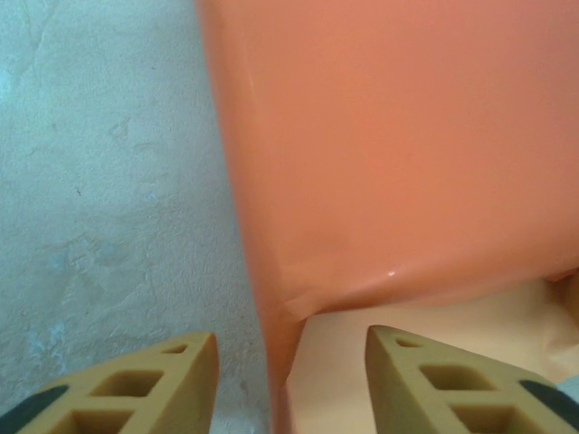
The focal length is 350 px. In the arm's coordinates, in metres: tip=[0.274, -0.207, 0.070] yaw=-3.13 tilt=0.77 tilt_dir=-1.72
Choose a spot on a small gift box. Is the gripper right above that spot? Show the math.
Small gift box: at (434, 325)
Where the gripper would land: (269, 336)
Error right in the picture ~ 0.071 m
Error up in the picture ~ 0.004 m
Picture right, in the arm's axes = (cos(yaw), sin(yaw)) = (cos(-3.13), sin(-3.13)) = (-1.000, -0.012)
Picture up, in the arm's axes = (-sin(yaw), cos(yaw)) = (0.012, -1.000)
Move = error right * picture right + error up * picture up = 0.071 * (-1.000, -0.012) + 0.004 * (0.012, -1.000) = (-0.071, -0.005) m
Goal = tip + move = (0.274, -0.207) + (-0.071, -0.005) = (0.203, -0.212) m
Distance to move = sqrt((-0.071)**2 + (-0.005)**2) = 0.071 m
Lined up (within 0.02 m)? 0.071 >= 0.02, so no
